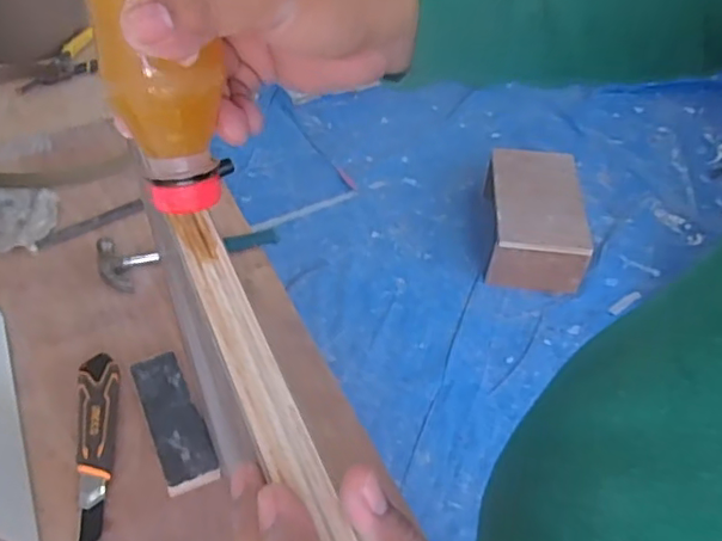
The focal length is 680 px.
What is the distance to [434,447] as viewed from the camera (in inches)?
57.28

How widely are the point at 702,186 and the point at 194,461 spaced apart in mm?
1857

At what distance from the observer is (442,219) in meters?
2.044

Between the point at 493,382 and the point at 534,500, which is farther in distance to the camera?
the point at 493,382

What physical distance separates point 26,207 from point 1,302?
0.618 ft

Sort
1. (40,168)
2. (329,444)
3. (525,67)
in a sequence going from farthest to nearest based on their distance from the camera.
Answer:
(40,168)
(329,444)
(525,67)

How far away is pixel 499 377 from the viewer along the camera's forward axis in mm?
1602

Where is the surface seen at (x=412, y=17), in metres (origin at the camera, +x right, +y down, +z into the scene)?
(0.022, -0.110, 0.299)

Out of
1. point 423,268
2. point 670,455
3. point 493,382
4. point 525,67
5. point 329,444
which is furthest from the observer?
point 423,268

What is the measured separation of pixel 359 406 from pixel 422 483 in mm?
235

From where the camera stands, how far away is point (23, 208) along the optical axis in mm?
991

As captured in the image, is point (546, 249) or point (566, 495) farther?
point (546, 249)

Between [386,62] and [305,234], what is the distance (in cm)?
160.4

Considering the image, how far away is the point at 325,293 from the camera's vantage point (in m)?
1.779

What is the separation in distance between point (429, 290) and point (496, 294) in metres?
0.169

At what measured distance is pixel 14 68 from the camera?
1.266m

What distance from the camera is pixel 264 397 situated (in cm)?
26.2

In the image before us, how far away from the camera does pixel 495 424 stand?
1.505m

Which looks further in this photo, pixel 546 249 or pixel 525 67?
pixel 546 249

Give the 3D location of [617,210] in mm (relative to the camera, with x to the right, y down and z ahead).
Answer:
(732, -172, 2016)

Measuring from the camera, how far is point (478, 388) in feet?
5.179

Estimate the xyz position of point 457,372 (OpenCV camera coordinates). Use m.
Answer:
(0.221, 0.235, 1.606)

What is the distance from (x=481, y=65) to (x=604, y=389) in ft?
0.522
